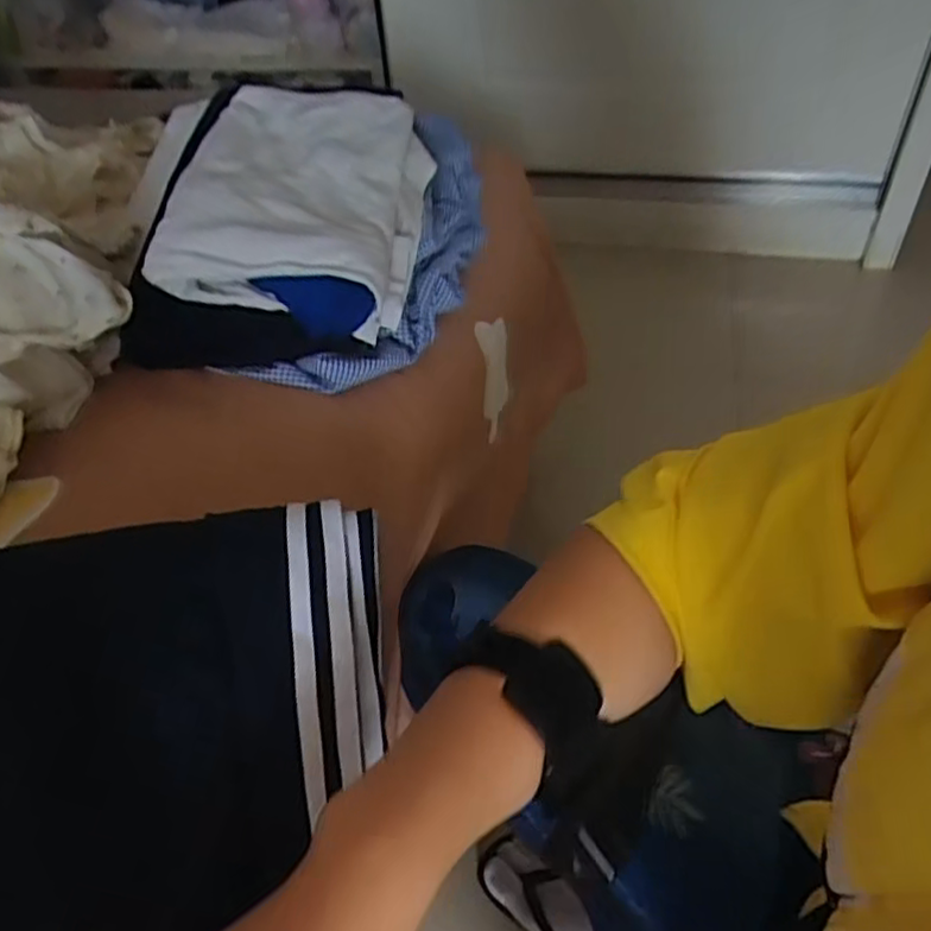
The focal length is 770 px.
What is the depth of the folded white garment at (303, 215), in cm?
60.4
